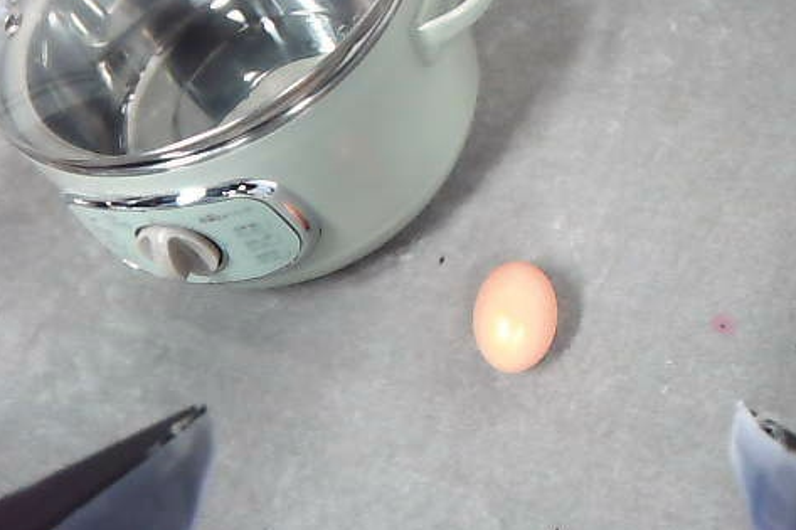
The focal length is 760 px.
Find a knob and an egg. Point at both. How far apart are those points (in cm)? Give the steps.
Knob: pixel (182, 253), depth ≈ 36.9 cm
Egg: pixel (515, 312), depth ≈ 37.1 cm
Difference across the image ≈ 16.4 cm
Depth difference = 37.1 − 36.9 = 0.2 cm
Distance = √(difference across the image² + depth difference²) = √(16.4² + 0.2²) = 16.4 cm
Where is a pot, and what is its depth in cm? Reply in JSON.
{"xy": [231, 63], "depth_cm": 48.8}
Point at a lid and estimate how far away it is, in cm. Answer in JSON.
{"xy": [179, 14], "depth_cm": 46.6}
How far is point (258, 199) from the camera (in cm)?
35.0
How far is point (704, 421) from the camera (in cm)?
36.6
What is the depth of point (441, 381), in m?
0.404
